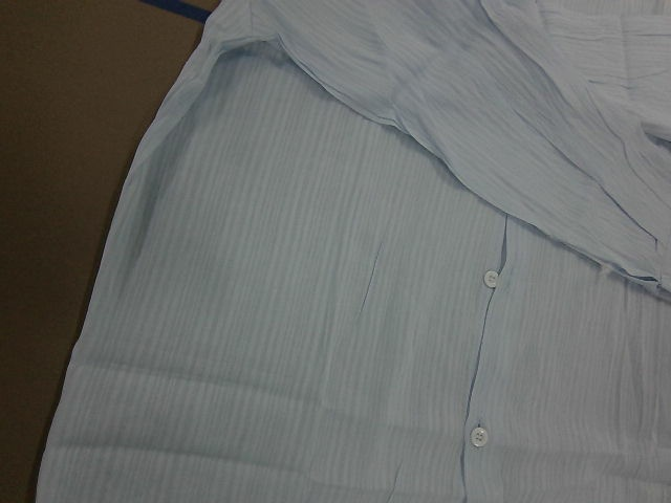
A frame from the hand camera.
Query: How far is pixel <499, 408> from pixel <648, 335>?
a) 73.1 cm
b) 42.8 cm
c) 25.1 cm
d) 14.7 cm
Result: d
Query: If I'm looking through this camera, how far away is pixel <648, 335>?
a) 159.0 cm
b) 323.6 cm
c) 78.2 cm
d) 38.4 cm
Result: d
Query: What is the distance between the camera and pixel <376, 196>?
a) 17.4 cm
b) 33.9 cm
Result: b
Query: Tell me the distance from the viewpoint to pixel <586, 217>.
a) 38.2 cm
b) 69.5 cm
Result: a
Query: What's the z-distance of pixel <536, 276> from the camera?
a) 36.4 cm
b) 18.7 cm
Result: a
